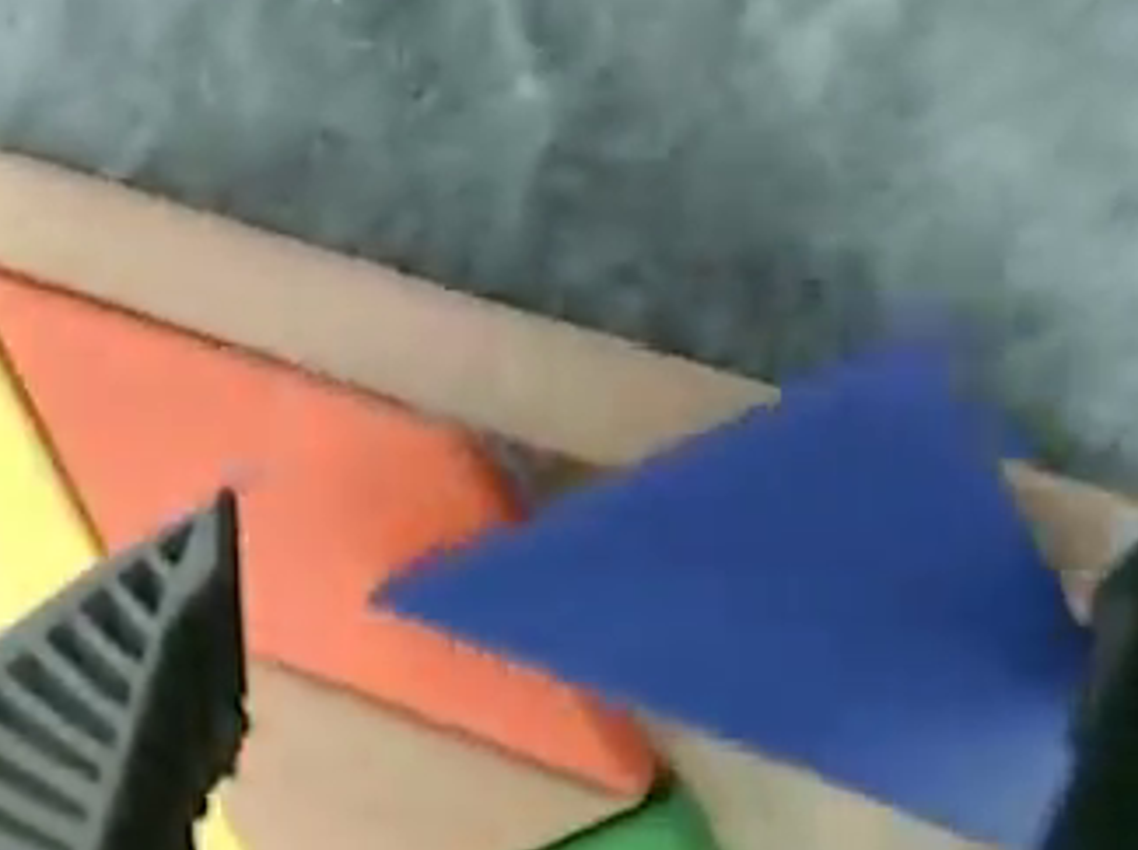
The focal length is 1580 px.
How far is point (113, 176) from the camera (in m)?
0.146
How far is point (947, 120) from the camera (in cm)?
12.7
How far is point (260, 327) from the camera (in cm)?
14.3
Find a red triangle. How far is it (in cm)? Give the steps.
Position in the image: (159, 414)
Endpoints: (263, 656), (364, 395)
Size in the image = sqrt((364 - 263)^2 + (656 - 395)^2) = 280 px
Real size: about 2.7 cm
Distance = focal length * real size / size in the image = 1580 * 2.7 / 280 = 15.2 cm
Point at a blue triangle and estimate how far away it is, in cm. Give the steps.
Position in the image: (821, 589)
Endpoints: (707, 728), (845, 369)
Size in the image = sqrt((845 - 707)^2 + (728 - 369)^2) = 385 px
Real size: about 3.0 cm
Distance = focal length * real size / size in the image = 1580 * 3.0 / 385 = 12.3 cm
